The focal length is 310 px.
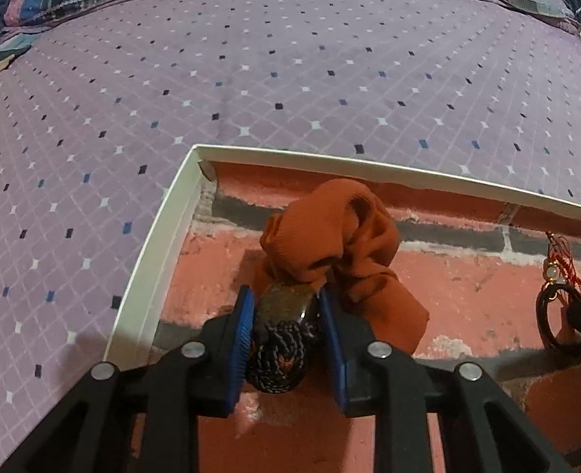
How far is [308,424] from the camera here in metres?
0.123

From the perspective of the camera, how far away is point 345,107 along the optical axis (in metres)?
0.230

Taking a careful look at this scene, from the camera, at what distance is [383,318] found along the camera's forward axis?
11.2 centimetres

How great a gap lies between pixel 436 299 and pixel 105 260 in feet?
0.646

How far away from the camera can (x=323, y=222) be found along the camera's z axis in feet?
0.357

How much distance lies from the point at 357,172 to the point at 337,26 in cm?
28.5

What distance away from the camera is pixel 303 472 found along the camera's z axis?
4.36 inches

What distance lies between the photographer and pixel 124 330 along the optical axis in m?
0.118

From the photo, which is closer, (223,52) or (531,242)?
(531,242)

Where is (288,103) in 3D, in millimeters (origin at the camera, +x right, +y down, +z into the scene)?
(-1, -108, 233)

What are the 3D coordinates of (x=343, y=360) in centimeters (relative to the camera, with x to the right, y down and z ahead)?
(1.4, 3.3, 7.5)

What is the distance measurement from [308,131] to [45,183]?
227 mm

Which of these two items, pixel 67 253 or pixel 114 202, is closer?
pixel 67 253

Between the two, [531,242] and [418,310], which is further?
[531,242]

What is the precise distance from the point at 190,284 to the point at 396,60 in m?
0.298

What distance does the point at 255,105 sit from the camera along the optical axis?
0.767ft

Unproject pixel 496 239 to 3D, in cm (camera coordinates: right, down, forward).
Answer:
(13.7, 0.5, 17.1)

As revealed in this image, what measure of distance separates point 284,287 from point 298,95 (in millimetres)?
185

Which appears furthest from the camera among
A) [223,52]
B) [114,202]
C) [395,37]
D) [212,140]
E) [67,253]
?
[395,37]

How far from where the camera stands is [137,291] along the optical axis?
0.128m

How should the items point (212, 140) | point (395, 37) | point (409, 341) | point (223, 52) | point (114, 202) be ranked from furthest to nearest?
point (395, 37), point (223, 52), point (212, 140), point (114, 202), point (409, 341)

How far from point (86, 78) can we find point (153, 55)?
9.3 centimetres

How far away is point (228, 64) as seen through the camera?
0.271 meters
